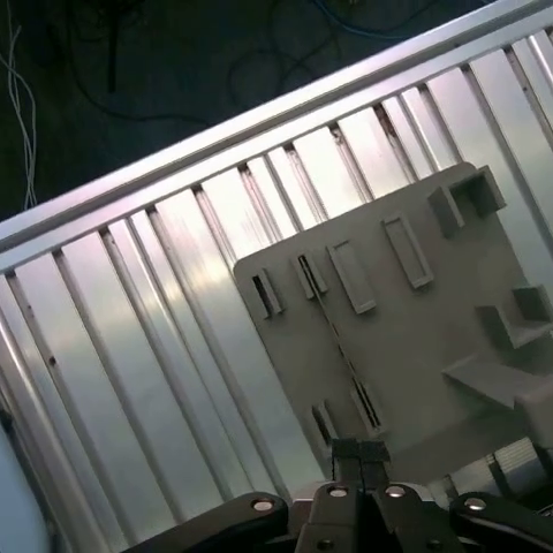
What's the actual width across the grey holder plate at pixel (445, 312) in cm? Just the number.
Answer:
20.2
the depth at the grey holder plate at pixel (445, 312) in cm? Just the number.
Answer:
35.3
